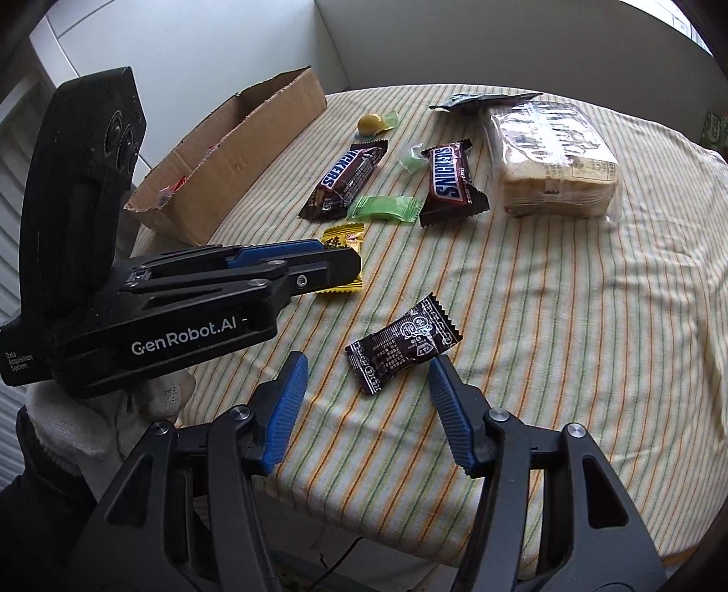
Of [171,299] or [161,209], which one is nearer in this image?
[171,299]

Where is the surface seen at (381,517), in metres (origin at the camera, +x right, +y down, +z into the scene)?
(0.007, 0.099, 0.091)

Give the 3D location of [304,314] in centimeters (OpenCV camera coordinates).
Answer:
(-3.5, 1.5, 15.7)

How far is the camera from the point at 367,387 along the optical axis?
0.12 meters

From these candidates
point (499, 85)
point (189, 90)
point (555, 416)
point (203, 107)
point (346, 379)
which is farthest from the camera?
point (499, 85)

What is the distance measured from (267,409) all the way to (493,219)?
15.5 centimetres

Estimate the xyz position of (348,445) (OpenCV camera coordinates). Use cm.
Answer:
(-0.8, 7.2, 11.4)

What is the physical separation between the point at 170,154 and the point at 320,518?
0.42 meters

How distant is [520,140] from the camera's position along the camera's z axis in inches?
5.44

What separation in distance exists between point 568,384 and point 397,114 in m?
0.27

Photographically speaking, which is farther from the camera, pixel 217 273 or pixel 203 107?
pixel 203 107

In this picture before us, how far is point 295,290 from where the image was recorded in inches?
4.53

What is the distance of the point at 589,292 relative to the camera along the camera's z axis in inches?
4.44

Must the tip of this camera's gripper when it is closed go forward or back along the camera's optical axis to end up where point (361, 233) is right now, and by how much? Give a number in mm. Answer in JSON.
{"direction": "forward", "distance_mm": 45}

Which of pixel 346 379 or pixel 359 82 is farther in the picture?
pixel 359 82

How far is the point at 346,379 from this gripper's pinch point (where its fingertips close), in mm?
13

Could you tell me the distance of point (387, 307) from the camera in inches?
5.72

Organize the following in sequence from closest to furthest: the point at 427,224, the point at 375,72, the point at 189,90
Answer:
the point at 427,224 < the point at 189,90 < the point at 375,72

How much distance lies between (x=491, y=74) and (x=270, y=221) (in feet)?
2.26

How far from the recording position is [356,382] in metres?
0.13

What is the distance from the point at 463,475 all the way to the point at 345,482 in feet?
0.17

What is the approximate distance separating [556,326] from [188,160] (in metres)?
0.44

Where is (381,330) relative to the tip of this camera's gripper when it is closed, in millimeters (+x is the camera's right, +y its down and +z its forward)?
(7, -17, 1)

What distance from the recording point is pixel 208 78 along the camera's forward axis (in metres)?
0.33

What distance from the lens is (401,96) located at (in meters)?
0.27

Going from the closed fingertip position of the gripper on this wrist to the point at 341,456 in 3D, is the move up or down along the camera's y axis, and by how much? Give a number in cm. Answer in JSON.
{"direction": "down", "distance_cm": 4.1}

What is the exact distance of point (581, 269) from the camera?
0.394ft
